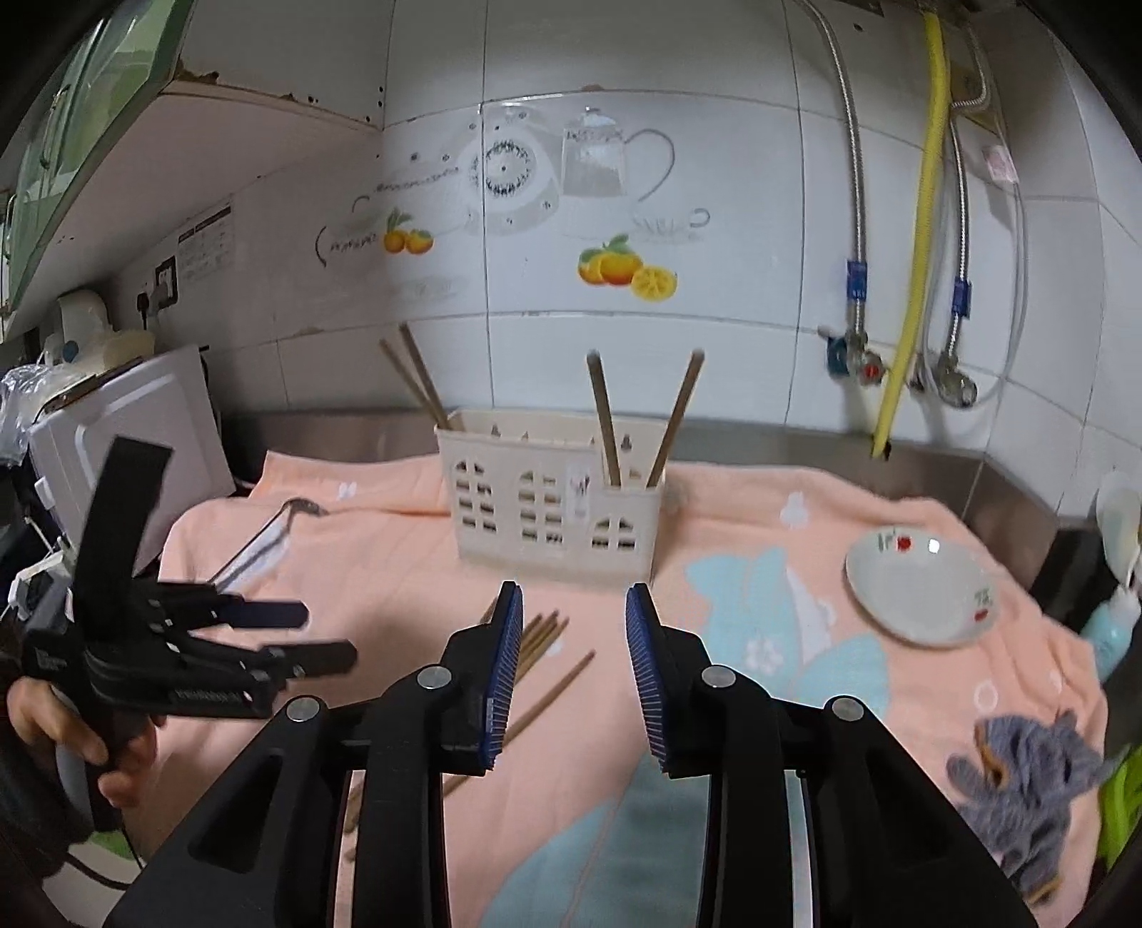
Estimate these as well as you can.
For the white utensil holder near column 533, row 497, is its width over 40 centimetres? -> Nope
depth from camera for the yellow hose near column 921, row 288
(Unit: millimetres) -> About 303 millimetres.
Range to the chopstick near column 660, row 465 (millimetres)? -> 314 millimetres or so.
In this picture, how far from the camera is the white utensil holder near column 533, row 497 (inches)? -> 14.1 inches, roughly.
